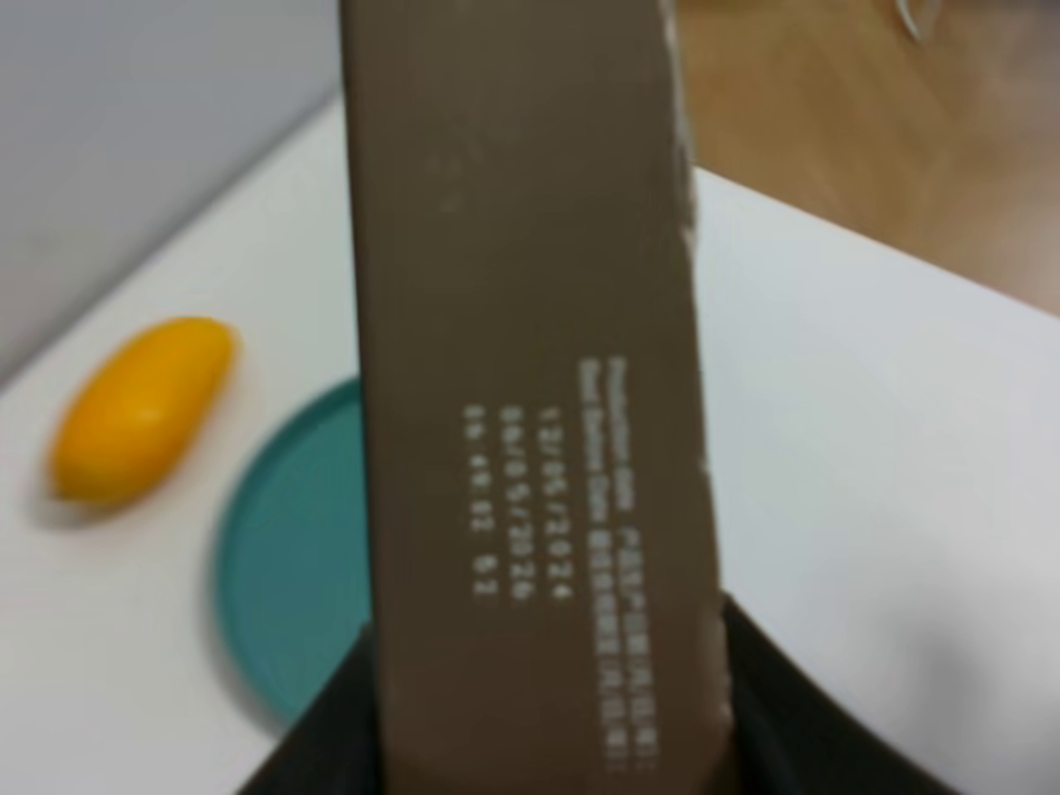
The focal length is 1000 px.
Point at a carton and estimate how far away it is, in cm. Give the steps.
Pixel: (532, 380)
Opposite edges: (365, 406), (699, 387)
Size in pixels = sqrt((699 - 365)^2 + (406 - 387)^2) = 335 px
Actual size: about 3.1 cm
Distance = focal length * actual size / size in pixels = 1000 * 3.1 / 335 = 9.3 cm
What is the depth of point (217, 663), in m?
0.498
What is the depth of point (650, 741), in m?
0.089
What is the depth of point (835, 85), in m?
1.649
